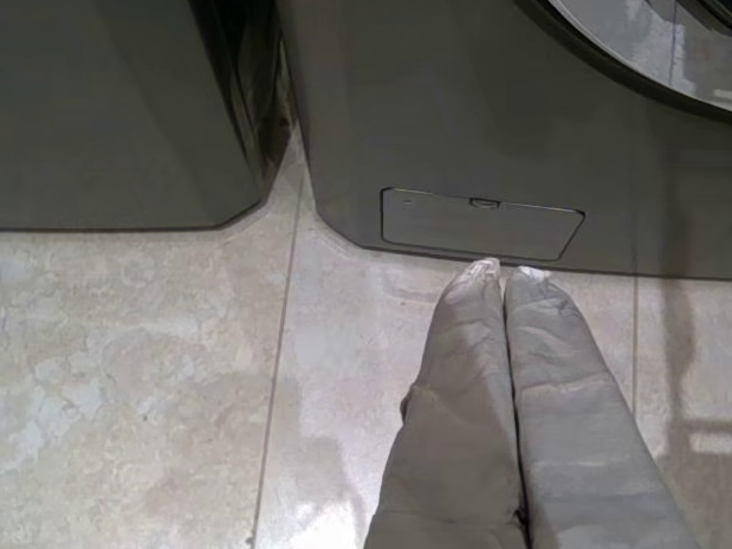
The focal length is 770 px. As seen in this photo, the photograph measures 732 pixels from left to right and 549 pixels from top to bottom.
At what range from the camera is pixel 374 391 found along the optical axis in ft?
2.367

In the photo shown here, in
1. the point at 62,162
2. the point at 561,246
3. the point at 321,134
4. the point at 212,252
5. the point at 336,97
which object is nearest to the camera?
the point at 336,97

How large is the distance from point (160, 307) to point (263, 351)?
4.21 inches

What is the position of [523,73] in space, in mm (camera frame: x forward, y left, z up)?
(450, -91, 115)

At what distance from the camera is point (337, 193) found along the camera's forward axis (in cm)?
66.1

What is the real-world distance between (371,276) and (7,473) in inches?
14.71

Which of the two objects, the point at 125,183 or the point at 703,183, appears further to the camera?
the point at 125,183

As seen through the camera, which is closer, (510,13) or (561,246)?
(510,13)

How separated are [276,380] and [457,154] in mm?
292

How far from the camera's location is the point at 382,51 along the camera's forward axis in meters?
0.455

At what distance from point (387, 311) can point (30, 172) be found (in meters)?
0.326

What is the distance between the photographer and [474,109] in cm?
49.4

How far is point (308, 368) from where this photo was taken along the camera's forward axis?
0.731m

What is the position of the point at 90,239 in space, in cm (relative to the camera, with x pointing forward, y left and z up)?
(77.1, 26.2, 3.2)

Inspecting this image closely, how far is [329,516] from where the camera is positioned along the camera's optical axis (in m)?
0.681

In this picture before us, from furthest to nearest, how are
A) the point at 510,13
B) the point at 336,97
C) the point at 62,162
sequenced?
the point at 62,162
the point at 336,97
the point at 510,13

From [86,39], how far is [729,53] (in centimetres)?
36.4

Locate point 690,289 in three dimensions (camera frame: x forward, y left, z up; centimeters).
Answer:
(74.4, -32.2, -1.4)

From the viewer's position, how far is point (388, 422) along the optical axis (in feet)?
2.355

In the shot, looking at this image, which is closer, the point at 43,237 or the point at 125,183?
the point at 125,183

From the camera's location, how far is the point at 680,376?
0.713 meters

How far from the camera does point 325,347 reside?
738 millimetres

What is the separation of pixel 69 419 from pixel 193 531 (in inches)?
6.05
